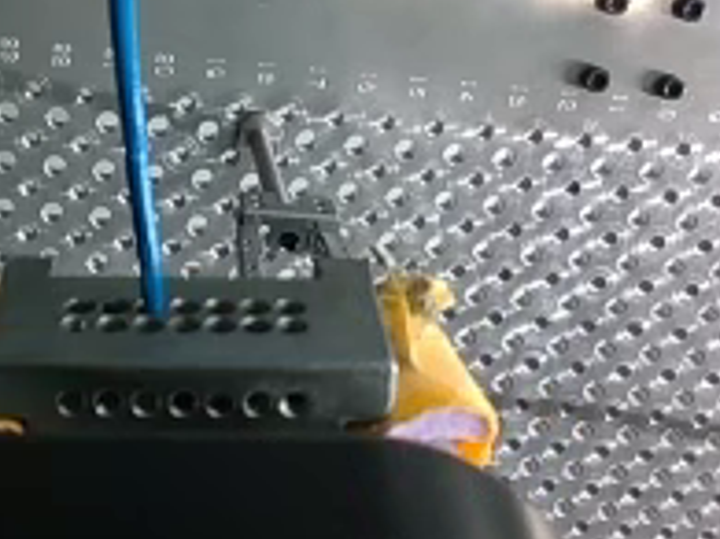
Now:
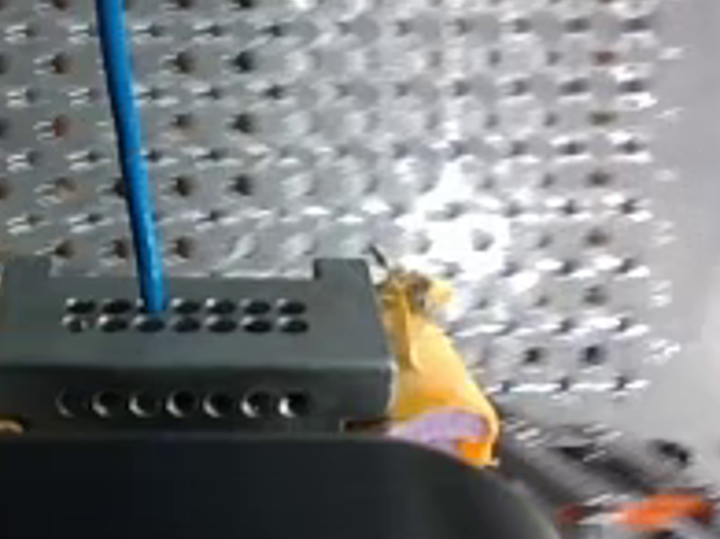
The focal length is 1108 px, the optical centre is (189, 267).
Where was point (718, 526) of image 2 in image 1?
out of view
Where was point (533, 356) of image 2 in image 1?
out of view
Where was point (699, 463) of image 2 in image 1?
out of view
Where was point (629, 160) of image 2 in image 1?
out of view
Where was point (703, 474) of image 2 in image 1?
out of view
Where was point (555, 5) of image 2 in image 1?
out of view
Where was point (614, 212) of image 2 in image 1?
out of view
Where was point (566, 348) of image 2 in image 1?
out of view
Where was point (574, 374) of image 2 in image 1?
out of view
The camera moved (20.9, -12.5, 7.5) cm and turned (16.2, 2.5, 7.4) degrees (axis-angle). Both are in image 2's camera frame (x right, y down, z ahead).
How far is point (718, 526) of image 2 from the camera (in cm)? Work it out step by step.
In image 1: out of view, so can't triangulate
Estimated depth ≈ 39.8 cm
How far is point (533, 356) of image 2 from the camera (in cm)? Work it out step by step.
In image 1: out of view, so can't triangulate
Estimated depth ≈ 39.1 cm
